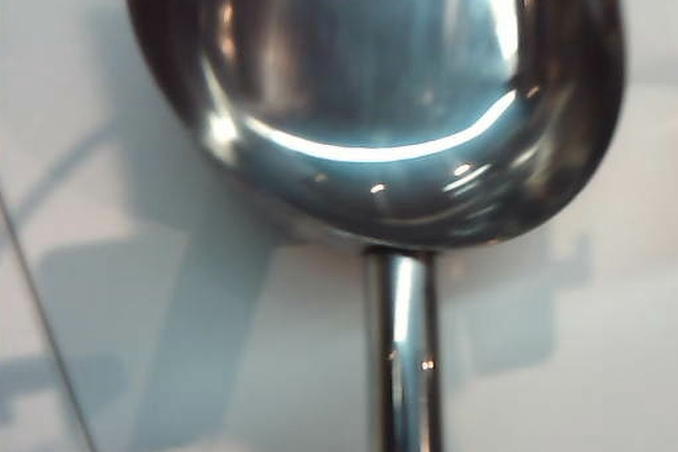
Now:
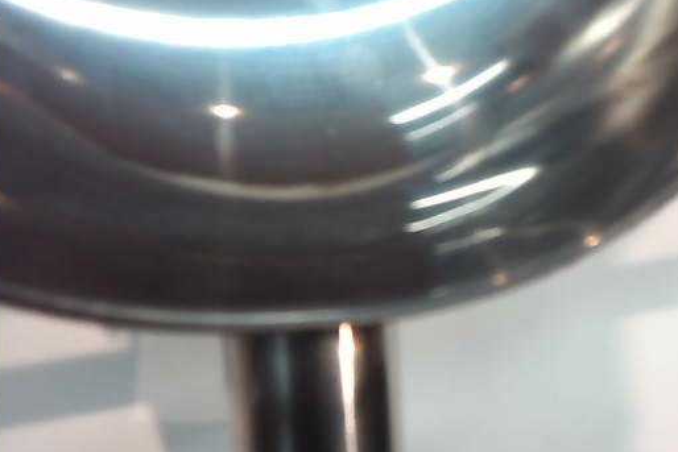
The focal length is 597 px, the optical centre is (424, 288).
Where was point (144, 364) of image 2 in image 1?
[254, 332]
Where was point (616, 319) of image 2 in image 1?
[525, 331]
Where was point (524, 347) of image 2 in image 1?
[473, 344]
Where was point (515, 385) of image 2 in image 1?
[467, 370]
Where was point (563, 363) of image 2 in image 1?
[495, 357]
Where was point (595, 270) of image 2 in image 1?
[513, 299]
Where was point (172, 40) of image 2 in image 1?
[308, 152]
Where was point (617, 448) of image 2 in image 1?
[528, 423]
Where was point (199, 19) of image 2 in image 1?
[323, 143]
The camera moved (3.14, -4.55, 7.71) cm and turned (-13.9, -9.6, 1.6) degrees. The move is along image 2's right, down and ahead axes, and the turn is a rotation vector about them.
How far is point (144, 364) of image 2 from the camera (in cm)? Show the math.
Match in image 1: (254, 332)
Lens distortion: small
Corrected for the turn = (254, 332) rotated by (13.9, 9.6, -1.6) degrees = (357, 190)
Shift in x = 357 − 144 = 213 px
Pixels from centre = 357 − 424 = -67 px
Depth = (focal length × move right − pixels from centre × move ahead) ÷ shift = (597 × 3.14 − (-67) × 7.71) ÷ 213 = (1874.58 − (-516.57)) ÷ 213 = 2391.15 ÷ 213 = 11.2 cm
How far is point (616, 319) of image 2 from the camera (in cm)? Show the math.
Match in image 1: (525, 331)
Lens distortion: small
Corrected for the turn = (525, 331) rotated by (13.9, 9.6, -1.6) degrees = (634, 179)
Shift in y = 179 − 319 = -140 px
Pixels from centre = 179 − 288 = -109 px
Depth = (focal length × move down − pixels from centre × move ahead) ÷ shift = (597 × (-4.55) − (-109) × 7.71) ÷ (-140) = (-2716.35 − (-840.39)) ÷ (-140) = -1875.96 ÷ (-140) = 13.4 cm
